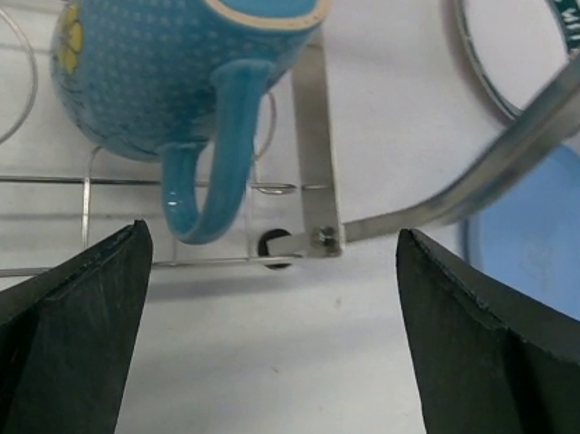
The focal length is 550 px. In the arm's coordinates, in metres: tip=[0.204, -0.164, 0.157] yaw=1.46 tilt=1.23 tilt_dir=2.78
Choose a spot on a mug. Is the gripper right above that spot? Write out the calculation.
Mug: at (171, 28)
Going straight down, the gripper lands at: (109, 272)
Offset right in the picture: about -0.028 m (measured parallel to the ground, though from here the point appears right of the landing spot)
Offset up in the picture: about 0.060 m
Picture right, in the arm's axes = (cos(yaw), sin(yaw)) = (cos(1.46), sin(1.46)) = (0.111, 0.994)
Picture up, in the arm's axes = (-sin(yaw), cos(yaw)) = (-0.994, 0.111)
Move = offset right * picture right + offset up * picture up = -0.028 * (0.111, 0.994) + 0.060 * (-0.994, 0.111) = (-0.063, -0.021) m
Target = tip + move = (0.204, -0.164) + (-0.063, -0.021) = (0.141, -0.185) m
Distance to move = sqrt((-0.063)^2 + (-0.021)^2) = 0.066 m
Lined up (within 0.02 m)? 0.066 >= 0.02, so no
